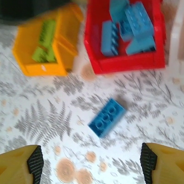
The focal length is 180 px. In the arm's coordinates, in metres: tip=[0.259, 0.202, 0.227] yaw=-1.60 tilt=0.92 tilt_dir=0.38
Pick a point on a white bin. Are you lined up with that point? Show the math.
White bin: pixel (179, 43)
Going straight down, the gripper lands at: (156, 153)
Offset right in the image ≈ 0.060 m
Offset up in the image ≈ 0.133 m
Image right, in the arm's axes = (cos(yaw), sin(yaw)) = (cos(-1.60), sin(-1.60)) = (-0.029, -1.000)
Image up, in the arm's axes = (-sin(yaw), cos(yaw)) = (1.000, -0.029)
Move = offset right × image right + offset up × image up = 0.060 × (-0.029, -1.000) + 0.133 × (1.000, -0.029) = (0.131, -0.064) m
New position = tip + move = (0.259, 0.202) + (0.131, -0.064) = (0.390, 0.138) m
Length of the move = √(0.131² + (-0.064)²) = 0.146 m
Lined up (within 0.02 m)? 0.146 ≥ 0.02, so no
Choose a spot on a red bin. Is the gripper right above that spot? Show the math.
Red bin: pixel (124, 68)
Going straight down, the gripper lands at: (156, 153)
Offset right in the image ≈ -0.024 m
Offset up in the image ≈ 0.132 m
Image right, in the arm's axes = (cos(yaw), sin(yaw)) = (cos(-1.60), sin(-1.60)) = (-0.029, -1.000)
Image up, in the arm's axes = (-sin(yaw), cos(yaw)) = (1.000, -0.029)
Move = offset right × image right + offset up × image up = -0.024 × (-0.029, -1.000) + 0.132 × (1.000, -0.029) = (0.133, 0.020) m
New position = tip + move = (0.259, 0.202) + (0.133, 0.020) = (0.392, 0.222) m
Length of the move = √(0.133² + 0.020²) = 0.134 m
Lined up (within 0.02 m)? 0.134 ≥ 0.02, so no
